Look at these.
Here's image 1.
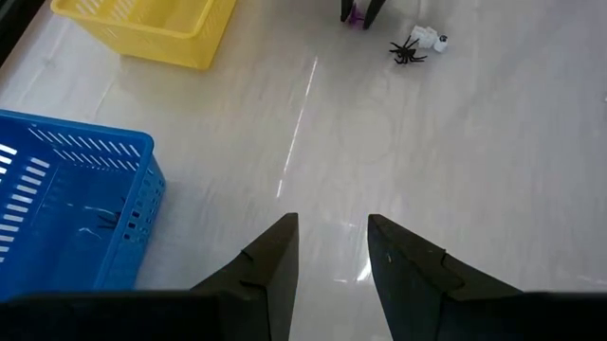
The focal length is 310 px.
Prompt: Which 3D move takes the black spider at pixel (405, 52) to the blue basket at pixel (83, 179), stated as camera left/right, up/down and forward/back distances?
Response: left: 27 cm, down: 12 cm, back: 4 cm

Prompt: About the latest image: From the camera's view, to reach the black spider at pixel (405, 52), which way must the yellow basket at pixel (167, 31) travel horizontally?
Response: right

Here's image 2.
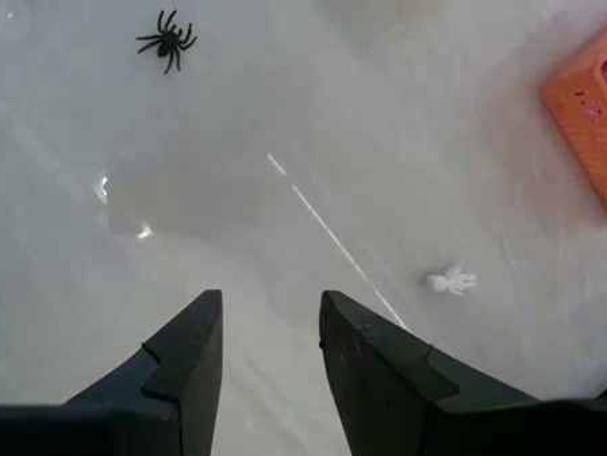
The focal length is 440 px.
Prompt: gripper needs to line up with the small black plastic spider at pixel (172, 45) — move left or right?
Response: left

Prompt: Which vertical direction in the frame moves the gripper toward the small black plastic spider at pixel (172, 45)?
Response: up

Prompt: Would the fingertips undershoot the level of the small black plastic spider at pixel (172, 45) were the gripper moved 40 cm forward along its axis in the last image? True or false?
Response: false

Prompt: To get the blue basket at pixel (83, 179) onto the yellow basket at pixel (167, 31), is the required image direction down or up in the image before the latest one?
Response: up

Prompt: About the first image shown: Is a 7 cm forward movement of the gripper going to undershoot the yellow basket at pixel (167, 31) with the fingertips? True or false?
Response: true

